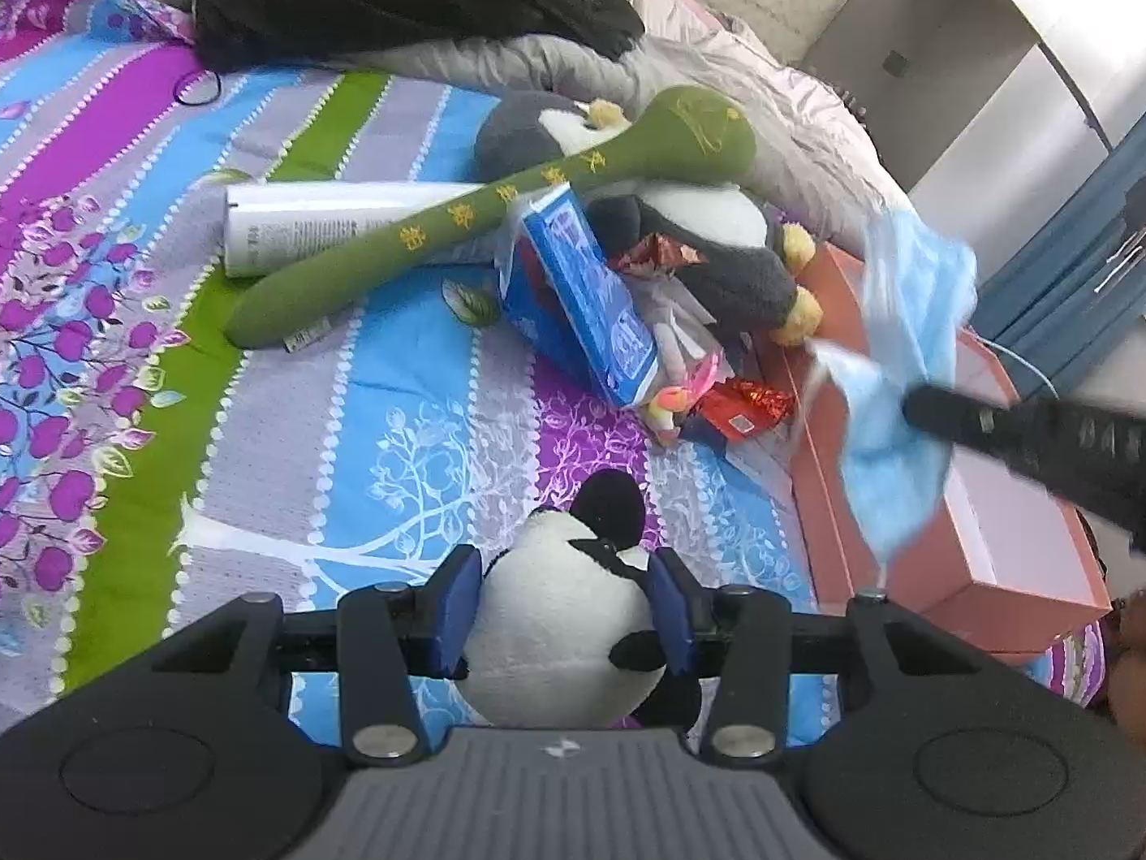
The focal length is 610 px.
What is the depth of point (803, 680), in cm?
33.7
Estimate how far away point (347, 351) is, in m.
0.35
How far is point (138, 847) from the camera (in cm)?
3.5
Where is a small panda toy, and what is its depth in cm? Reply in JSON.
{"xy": [564, 647], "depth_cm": 11.7}
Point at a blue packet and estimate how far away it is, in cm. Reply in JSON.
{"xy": [564, 299], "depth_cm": 35.5}
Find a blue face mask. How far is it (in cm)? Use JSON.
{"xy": [920, 277], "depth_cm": 22.8}
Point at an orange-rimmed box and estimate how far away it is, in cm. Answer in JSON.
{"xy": [1005, 589], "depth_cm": 29.1}
